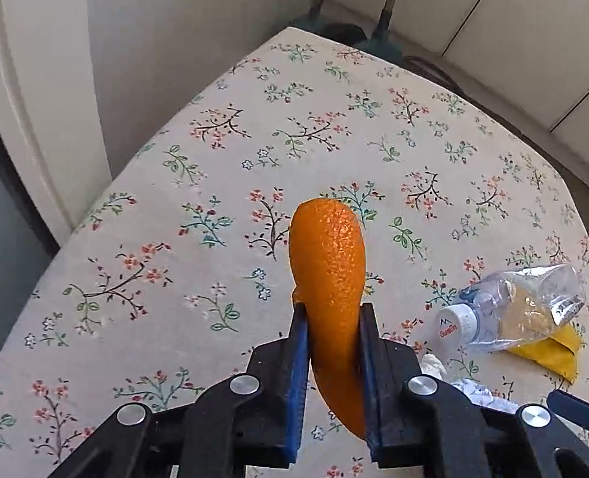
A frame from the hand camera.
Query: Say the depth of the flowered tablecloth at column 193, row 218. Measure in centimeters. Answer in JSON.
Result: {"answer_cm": 26.6}
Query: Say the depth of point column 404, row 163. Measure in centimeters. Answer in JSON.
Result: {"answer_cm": 34.3}
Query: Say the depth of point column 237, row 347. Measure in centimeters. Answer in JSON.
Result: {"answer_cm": 23.6}
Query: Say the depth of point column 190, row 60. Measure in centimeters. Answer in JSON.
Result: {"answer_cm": 51.9}
